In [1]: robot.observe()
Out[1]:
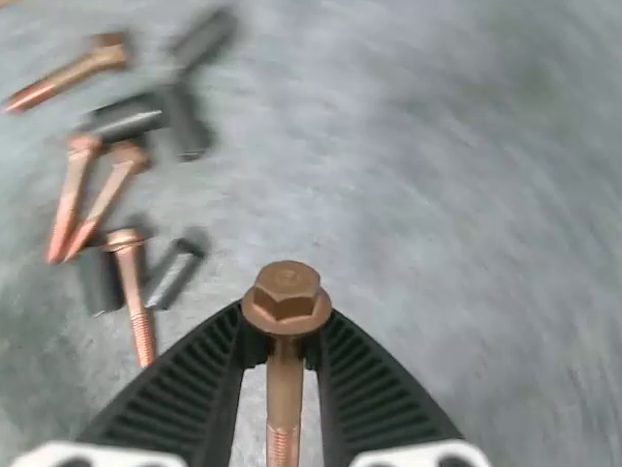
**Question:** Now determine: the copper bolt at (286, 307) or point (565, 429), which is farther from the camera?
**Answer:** point (565, 429)

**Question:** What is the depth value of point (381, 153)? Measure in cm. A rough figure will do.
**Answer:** 22

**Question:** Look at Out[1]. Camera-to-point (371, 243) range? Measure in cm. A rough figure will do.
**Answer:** 23

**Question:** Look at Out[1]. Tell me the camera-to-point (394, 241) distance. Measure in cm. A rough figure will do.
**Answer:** 23

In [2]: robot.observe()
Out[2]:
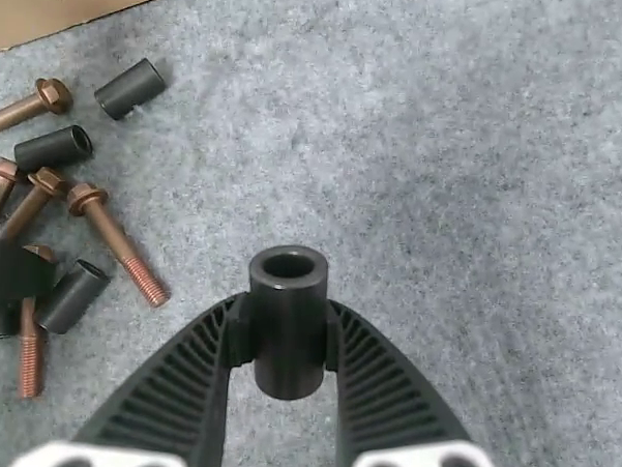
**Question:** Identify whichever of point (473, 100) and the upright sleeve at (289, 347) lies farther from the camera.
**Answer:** point (473, 100)

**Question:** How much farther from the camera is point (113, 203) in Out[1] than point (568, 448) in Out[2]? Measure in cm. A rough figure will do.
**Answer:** 4

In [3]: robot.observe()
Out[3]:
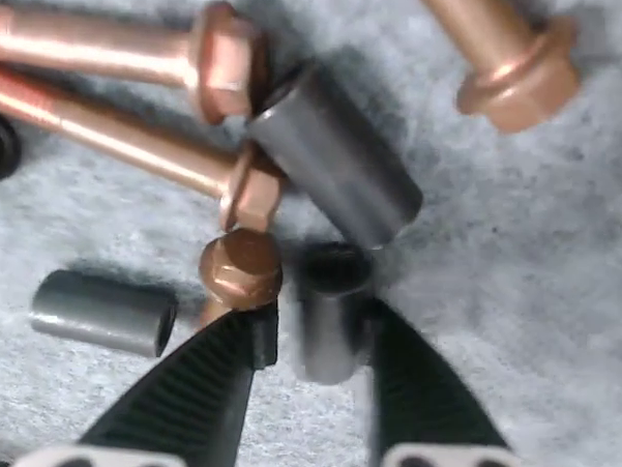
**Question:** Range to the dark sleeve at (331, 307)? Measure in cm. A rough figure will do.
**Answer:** 10

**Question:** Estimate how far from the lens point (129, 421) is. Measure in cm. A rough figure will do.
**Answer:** 8

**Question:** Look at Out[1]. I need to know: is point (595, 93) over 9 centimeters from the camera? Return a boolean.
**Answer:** true

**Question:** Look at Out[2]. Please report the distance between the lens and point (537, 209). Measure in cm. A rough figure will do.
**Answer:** 23

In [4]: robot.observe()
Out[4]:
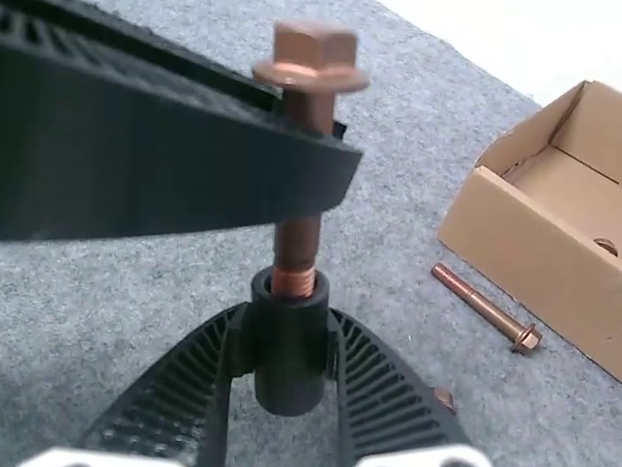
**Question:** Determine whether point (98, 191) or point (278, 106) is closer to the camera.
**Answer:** point (98, 191)

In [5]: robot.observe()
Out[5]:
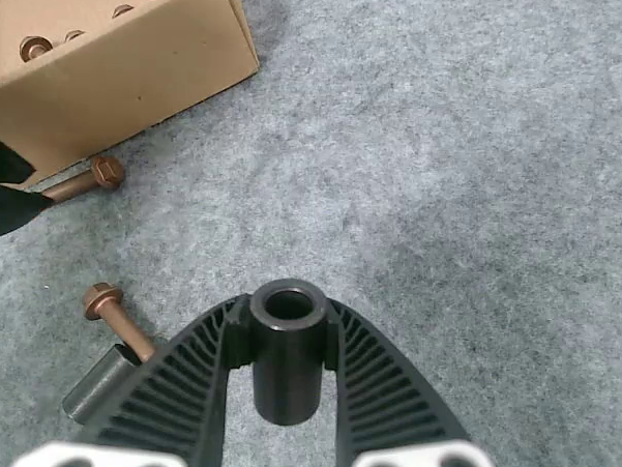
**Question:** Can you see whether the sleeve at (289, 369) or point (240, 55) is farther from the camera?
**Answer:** point (240, 55)

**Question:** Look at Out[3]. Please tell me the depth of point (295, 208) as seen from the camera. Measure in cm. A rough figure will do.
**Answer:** 11

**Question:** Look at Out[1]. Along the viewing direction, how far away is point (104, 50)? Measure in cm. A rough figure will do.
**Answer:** 23

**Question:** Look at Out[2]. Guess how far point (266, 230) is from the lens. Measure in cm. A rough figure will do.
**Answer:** 24

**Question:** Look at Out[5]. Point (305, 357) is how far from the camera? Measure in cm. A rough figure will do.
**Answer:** 11

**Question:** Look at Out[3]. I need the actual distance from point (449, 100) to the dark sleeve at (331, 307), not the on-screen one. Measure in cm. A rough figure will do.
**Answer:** 5

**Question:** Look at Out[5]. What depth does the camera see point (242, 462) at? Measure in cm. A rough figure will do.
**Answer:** 20

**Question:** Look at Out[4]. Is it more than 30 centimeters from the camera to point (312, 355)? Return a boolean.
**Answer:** false

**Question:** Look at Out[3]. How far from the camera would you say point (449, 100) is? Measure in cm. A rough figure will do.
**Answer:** 9

